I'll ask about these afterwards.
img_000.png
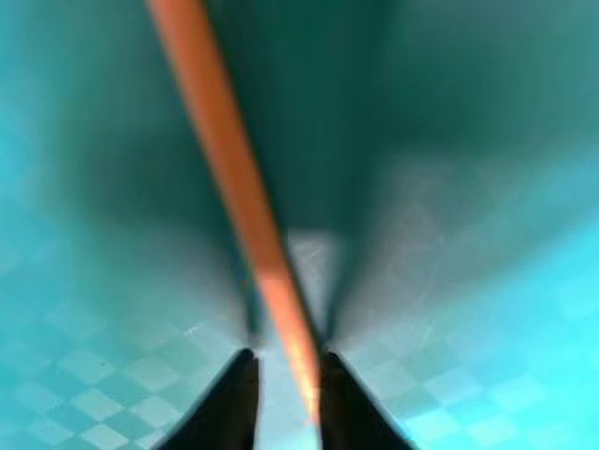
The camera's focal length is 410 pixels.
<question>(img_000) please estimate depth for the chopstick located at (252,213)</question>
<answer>3.3 inches</answer>
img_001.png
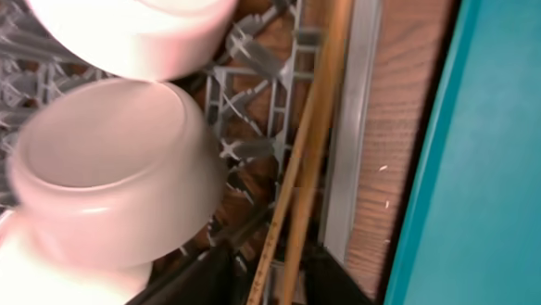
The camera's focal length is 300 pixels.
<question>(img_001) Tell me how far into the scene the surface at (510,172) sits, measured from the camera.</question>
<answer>7.9 inches</answer>
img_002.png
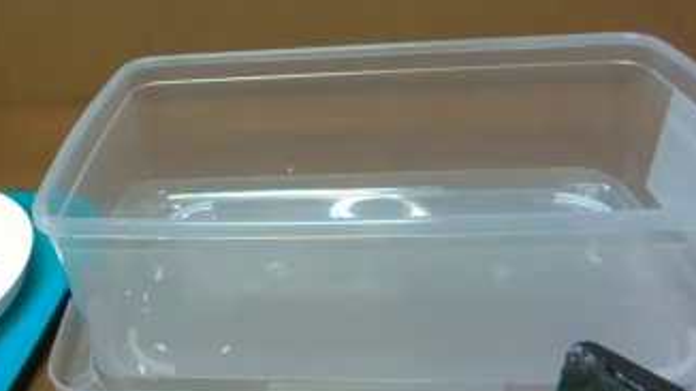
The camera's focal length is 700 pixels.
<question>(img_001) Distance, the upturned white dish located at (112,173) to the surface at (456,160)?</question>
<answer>8.4 inches</answer>
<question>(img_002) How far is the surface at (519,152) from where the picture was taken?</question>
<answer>18.3 inches</answer>
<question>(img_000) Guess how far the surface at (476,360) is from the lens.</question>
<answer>4.1 inches</answer>
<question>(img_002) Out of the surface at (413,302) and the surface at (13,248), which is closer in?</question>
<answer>The surface at (413,302)</answer>
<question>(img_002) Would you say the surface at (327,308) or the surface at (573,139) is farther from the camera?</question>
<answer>The surface at (573,139)</answer>
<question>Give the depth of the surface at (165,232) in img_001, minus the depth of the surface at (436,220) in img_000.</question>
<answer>2.8 inches</answer>
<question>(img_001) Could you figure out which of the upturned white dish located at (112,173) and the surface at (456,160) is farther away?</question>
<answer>The surface at (456,160)</answer>
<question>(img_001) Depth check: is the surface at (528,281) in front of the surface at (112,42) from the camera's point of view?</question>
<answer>No</answer>
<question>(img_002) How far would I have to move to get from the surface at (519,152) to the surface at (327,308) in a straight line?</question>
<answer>8.4 inches</answer>
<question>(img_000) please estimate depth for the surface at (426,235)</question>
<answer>3.3 inches</answer>
